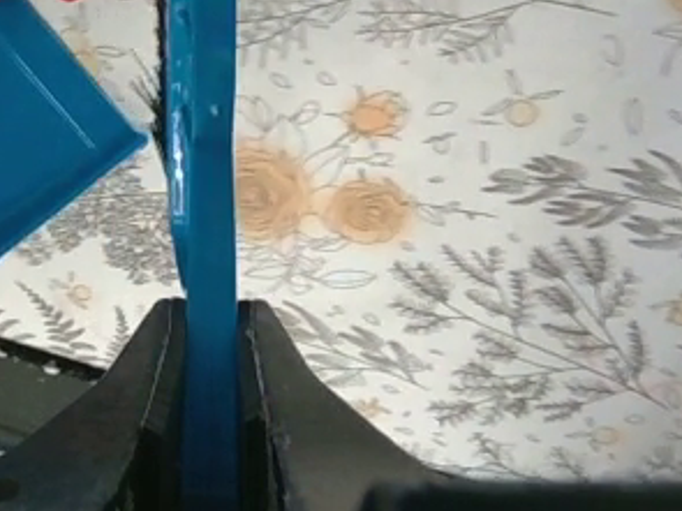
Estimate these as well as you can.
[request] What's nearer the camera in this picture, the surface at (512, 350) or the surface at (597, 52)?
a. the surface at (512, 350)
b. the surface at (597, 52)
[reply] b. the surface at (597, 52)
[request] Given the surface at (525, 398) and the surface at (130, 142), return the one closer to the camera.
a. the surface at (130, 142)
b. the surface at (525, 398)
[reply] a. the surface at (130, 142)
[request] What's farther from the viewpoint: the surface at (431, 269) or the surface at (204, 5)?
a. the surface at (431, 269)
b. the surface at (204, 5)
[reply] a. the surface at (431, 269)
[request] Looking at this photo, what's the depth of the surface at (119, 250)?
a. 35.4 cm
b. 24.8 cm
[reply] a. 35.4 cm
